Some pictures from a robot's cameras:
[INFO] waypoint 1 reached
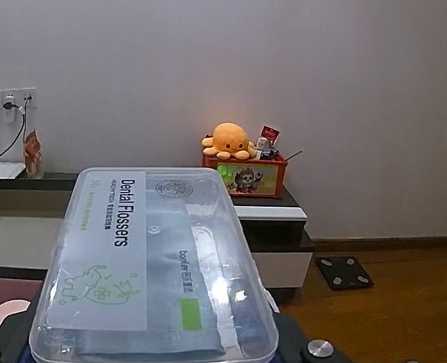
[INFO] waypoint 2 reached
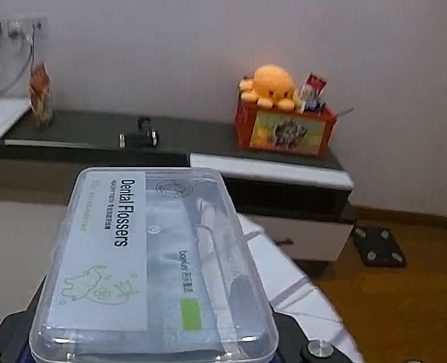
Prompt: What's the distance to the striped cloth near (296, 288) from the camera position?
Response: Around 0.283 m.

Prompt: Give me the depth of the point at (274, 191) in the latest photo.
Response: Around 1.114 m.

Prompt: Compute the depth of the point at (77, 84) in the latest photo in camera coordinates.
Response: Around 1.211 m.

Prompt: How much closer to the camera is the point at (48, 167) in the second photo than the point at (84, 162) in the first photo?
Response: 1.141 m.

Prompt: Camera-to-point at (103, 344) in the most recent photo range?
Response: Around 0.069 m.

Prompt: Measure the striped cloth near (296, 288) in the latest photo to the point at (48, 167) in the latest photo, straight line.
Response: Around 0.258 m.

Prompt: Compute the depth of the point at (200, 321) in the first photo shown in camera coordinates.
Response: Around 0.079 m.

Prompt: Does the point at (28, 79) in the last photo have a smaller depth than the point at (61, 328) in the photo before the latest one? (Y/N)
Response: N.

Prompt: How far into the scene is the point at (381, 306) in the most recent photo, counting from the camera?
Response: Around 1.207 m.

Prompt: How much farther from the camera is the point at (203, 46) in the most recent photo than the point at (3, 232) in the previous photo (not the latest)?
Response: 0.779 m.

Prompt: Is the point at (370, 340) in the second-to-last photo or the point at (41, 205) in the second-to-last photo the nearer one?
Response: The point at (41, 205) in the second-to-last photo.

